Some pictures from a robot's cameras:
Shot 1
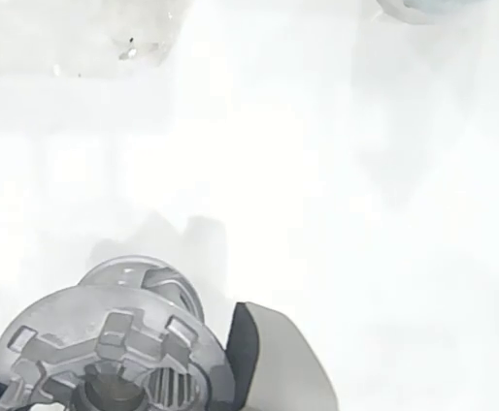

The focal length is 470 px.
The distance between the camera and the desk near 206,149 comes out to 18 cm.
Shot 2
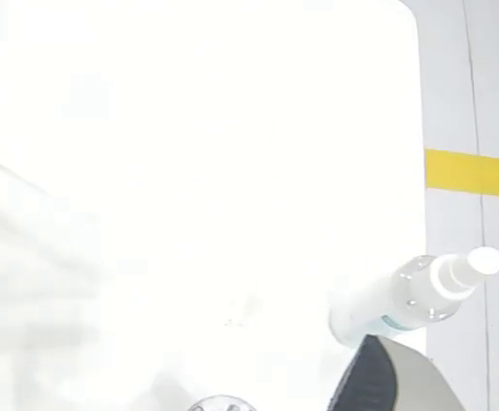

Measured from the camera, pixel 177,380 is 32 cm away.
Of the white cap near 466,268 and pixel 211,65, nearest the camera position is the white cap near 466,268.
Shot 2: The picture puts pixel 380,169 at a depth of 43 cm.
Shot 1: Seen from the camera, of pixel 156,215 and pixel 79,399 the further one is pixel 156,215.
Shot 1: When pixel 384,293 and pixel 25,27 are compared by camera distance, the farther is pixel 384,293.
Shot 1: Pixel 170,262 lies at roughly 18 cm from the camera.
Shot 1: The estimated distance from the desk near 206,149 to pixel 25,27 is 8 cm.
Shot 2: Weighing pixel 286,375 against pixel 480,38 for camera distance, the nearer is pixel 286,375.
